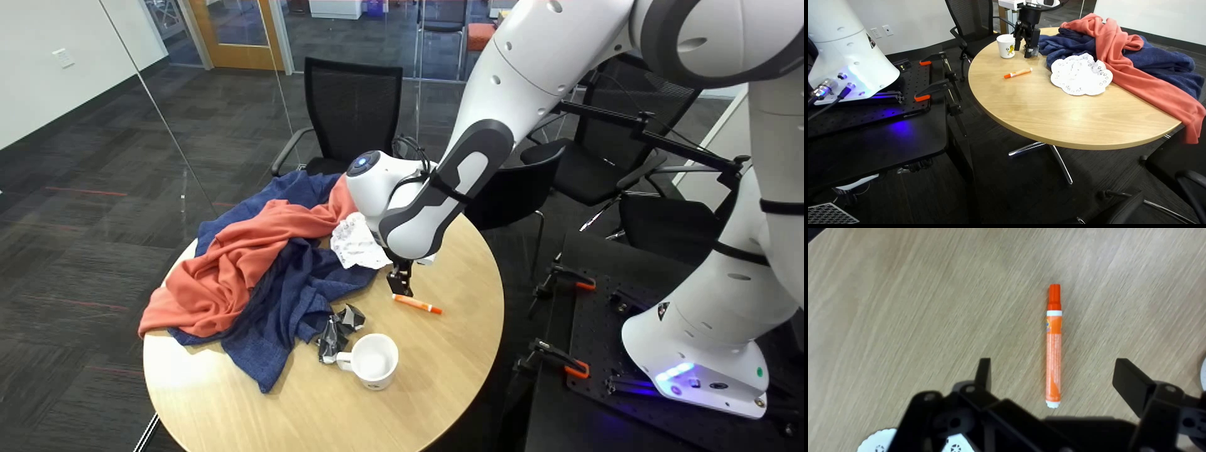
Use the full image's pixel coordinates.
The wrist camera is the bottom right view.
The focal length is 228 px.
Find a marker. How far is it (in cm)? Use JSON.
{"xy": [1053, 352], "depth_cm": 23.8}
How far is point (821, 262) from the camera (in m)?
0.271
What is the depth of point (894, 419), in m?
0.273
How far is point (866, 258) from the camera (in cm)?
26.6
